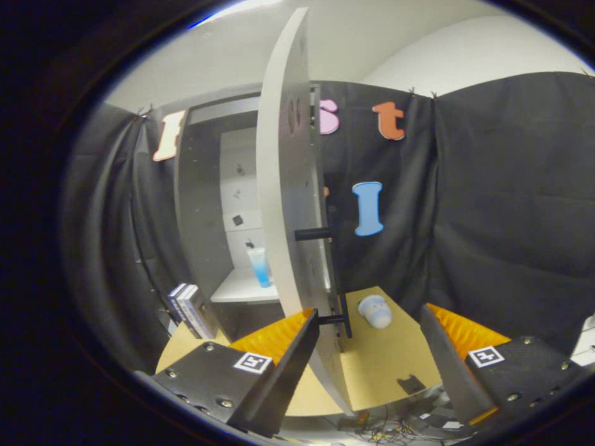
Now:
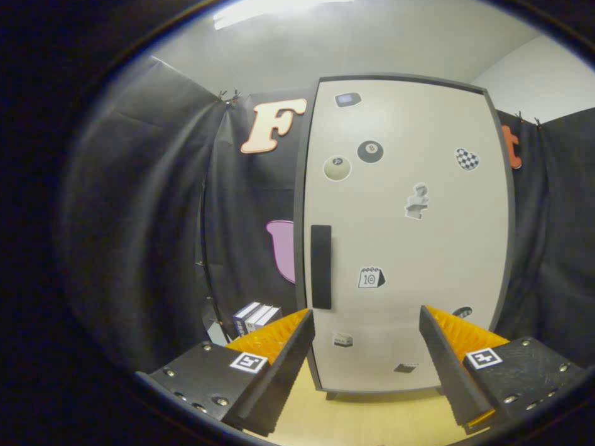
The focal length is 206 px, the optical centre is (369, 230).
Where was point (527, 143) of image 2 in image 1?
[415, 116]
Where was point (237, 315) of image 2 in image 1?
[170, 295]
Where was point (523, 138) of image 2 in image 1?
[410, 111]
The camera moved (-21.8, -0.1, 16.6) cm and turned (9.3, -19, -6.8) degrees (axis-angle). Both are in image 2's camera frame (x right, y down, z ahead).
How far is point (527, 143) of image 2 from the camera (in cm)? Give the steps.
Match in image 1: (415, 116)
Lens distortion: too large to triangulate
Estimated depth: about 80.3 cm
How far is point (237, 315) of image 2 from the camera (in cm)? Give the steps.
Match in image 1: (170, 295)
Lens distortion: too large to triangulate
Estimated depth: about 49.3 cm
